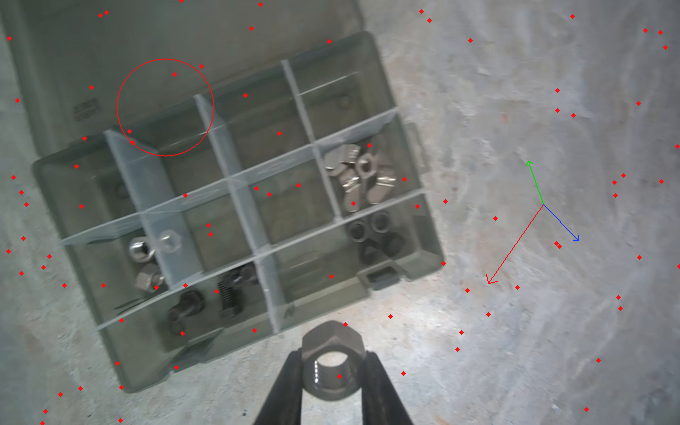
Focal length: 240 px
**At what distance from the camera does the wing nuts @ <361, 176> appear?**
0.226 metres

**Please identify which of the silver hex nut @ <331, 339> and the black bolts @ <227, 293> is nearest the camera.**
The silver hex nut

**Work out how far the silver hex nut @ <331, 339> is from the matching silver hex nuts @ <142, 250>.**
0.242 metres

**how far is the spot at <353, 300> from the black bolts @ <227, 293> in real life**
0.130 metres

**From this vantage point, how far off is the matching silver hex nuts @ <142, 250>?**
0.242 metres

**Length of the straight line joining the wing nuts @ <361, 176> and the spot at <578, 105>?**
0.244 metres

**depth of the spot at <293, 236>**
0.244 metres

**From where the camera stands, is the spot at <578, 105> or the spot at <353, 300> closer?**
The spot at <353, 300>

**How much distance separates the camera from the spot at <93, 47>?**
0.234 metres

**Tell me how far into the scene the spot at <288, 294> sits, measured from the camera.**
0.252 metres

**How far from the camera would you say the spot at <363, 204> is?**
0.236 metres

